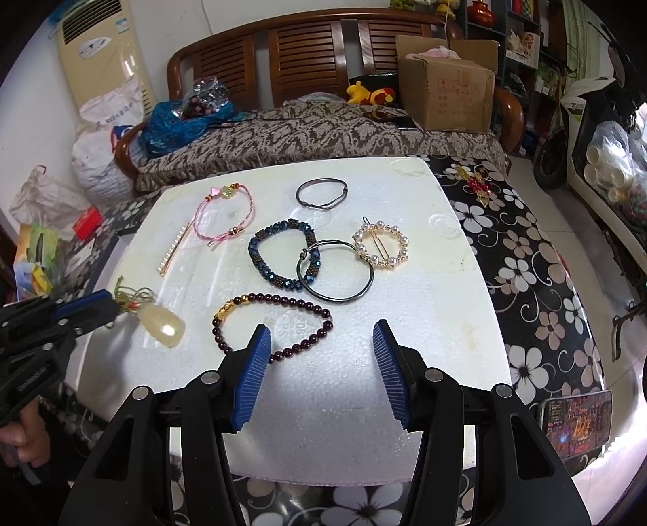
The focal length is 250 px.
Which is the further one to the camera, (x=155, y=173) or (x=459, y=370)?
(x=155, y=173)

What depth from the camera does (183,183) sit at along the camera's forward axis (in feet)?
2.798

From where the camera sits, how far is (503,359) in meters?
0.115

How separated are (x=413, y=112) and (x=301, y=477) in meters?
1.093

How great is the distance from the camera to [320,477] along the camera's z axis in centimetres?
9.4

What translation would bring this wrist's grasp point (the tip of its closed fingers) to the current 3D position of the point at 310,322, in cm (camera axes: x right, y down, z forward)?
(-0.9, -0.3, 1.9)

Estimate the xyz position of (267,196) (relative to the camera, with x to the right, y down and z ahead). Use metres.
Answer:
(-0.054, -0.070, 0.233)

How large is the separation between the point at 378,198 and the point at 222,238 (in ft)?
0.465

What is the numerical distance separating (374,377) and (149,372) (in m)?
0.154

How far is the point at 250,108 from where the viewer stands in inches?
43.00

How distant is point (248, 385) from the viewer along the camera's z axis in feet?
0.261

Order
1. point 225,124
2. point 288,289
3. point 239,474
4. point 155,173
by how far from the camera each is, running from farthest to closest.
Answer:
point 225,124, point 155,173, point 288,289, point 239,474

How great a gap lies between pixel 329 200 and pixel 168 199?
216 mm

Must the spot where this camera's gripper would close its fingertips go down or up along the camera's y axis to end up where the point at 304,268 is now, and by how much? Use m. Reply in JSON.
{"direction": "up", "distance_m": 0.036}

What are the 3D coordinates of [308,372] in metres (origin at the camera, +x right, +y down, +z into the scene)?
(-0.008, 0.058, 0.130)

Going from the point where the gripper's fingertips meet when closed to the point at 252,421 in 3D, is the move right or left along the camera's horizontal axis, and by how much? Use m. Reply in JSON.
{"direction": "left", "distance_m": 0.040}

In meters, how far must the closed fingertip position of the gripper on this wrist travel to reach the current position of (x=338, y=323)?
0.019

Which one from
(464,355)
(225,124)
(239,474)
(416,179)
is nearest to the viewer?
(239,474)

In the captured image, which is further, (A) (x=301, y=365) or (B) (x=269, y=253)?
(B) (x=269, y=253)

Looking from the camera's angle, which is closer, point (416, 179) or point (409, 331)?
point (409, 331)

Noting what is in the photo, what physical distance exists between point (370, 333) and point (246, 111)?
1361mm

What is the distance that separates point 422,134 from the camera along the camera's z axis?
2.324 feet

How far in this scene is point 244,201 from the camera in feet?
0.767

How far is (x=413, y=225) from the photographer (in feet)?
0.617

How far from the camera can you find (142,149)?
33.36 inches

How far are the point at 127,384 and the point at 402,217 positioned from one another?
10.13 inches

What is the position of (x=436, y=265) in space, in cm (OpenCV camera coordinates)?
(7.9, -0.2, 16.3)
